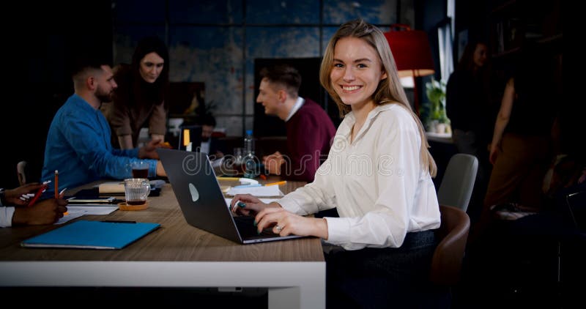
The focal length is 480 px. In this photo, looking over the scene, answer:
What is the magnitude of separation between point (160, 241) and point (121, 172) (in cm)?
144

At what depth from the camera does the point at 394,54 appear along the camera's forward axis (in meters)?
4.40

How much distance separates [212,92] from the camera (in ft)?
25.4

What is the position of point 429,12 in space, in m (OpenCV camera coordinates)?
(2.05, -2.14, 7.16)

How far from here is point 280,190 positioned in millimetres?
2248

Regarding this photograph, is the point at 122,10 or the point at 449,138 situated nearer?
the point at 449,138

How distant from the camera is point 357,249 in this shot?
1405mm

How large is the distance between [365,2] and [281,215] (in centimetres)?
712

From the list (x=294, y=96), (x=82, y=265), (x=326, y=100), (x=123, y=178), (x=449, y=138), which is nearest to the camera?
(x=82, y=265)

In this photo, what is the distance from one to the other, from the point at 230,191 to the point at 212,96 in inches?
227

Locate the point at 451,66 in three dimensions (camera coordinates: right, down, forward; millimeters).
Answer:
(2078, -1156, 6242)

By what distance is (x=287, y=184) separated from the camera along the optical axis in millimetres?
2506

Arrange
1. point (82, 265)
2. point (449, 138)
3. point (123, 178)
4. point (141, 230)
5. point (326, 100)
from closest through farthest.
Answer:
point (82, 265) < point (141, 230) < point (123, 178) < point (449, 138) < point (326, 100)

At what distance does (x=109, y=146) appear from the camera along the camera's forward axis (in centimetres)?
312

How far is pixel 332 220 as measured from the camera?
1315 millimetres

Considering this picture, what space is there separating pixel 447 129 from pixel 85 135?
4401mm

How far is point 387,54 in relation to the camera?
1.62m

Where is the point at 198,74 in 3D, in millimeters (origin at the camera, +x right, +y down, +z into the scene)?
(-1532, -1305, 7754)

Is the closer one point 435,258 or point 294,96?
point 435,258

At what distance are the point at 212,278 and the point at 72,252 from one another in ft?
1.20

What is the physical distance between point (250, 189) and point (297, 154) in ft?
3.00

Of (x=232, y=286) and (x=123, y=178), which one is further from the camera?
(x=123, y=178)

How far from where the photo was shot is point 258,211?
5.28 ft
